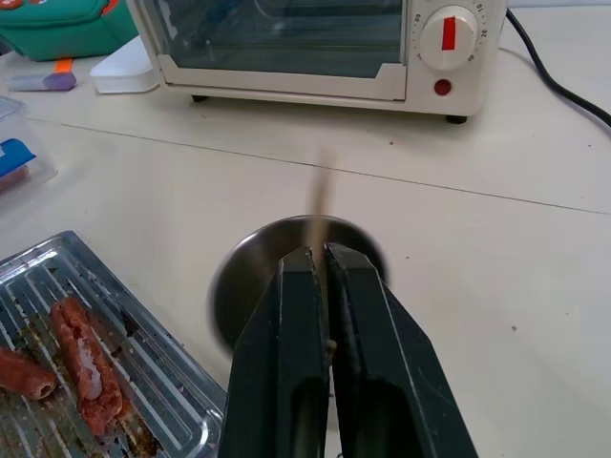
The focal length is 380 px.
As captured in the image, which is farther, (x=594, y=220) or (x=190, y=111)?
(x=190, y=111)

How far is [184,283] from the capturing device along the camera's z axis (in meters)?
0.262

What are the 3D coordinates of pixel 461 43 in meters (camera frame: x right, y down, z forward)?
(0.117, -0.135, 0.271)

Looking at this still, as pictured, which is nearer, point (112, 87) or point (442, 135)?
point (442, 135)

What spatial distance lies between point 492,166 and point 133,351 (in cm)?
28.6

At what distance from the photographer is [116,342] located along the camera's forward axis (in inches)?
9.06

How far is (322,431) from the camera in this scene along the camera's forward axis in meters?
0.061

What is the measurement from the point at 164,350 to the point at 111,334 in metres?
0.043

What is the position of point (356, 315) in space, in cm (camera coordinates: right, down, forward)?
(1.0, 1.5, 6.7)

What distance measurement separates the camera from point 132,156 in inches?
16.09

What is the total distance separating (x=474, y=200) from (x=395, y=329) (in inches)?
9.34

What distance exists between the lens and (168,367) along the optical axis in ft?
0.697

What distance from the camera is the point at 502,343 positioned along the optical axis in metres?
0.196

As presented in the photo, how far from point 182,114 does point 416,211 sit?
0.314m

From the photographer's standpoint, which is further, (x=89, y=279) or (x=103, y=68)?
(x=103, y=68)

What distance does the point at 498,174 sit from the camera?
28.6cm

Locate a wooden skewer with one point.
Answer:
(322, 206)

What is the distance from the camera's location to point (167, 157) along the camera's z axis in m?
0.394
